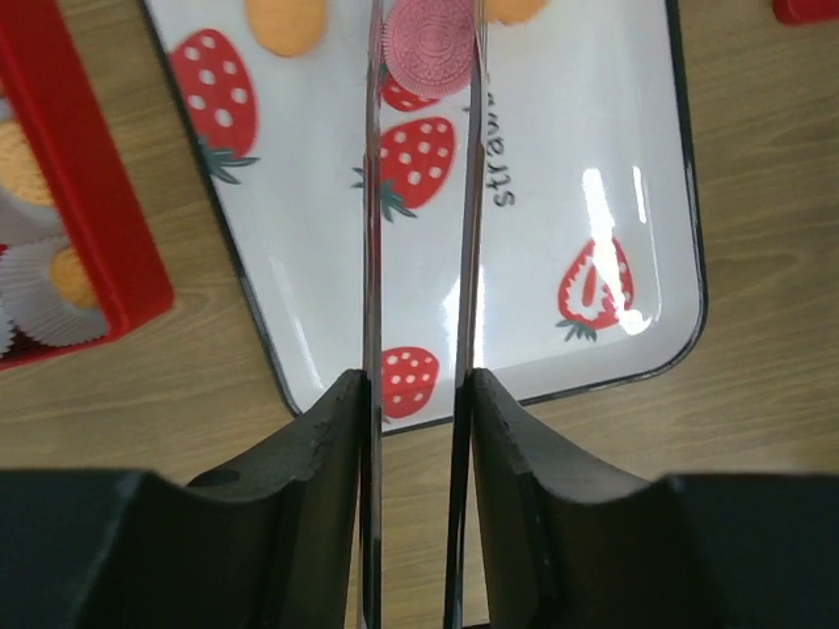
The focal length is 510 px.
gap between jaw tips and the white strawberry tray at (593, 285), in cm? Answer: The gap is 19.8 centimeters.
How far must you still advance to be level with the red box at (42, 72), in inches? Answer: Looks like 6.9 inches.
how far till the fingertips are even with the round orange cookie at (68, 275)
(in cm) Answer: The round orange cookie at (68, 275) is 13.4 centimeters ahead.
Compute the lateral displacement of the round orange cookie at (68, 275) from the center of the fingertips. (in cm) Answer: 21.2 centimeters to the left or so.
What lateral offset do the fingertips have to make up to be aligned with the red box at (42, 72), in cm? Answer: It comes to 18.8 centimeters to the left.
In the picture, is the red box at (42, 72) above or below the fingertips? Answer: In the picture, the red box at (42, 72) is above the fingertips.
